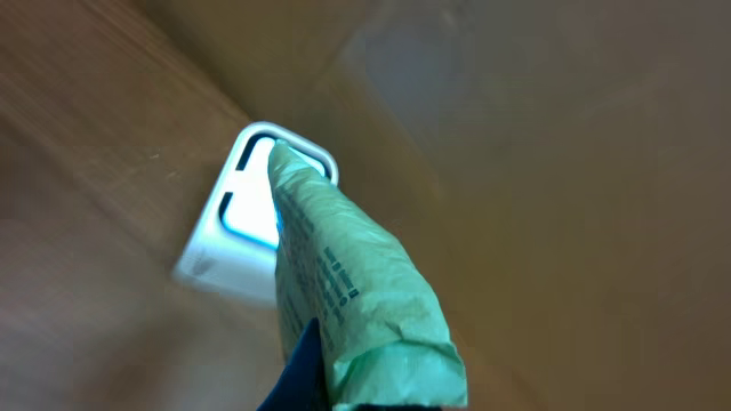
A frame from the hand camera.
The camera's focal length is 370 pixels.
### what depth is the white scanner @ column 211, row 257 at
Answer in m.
0.258 m.

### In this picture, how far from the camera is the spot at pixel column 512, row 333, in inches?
15.7 in.

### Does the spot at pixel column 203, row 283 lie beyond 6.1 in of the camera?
Yes.

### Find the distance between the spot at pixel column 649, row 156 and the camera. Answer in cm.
23.6 cm.

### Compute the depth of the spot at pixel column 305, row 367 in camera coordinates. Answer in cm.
6.8 cm.

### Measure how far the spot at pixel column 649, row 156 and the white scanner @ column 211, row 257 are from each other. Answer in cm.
29.9 cm.

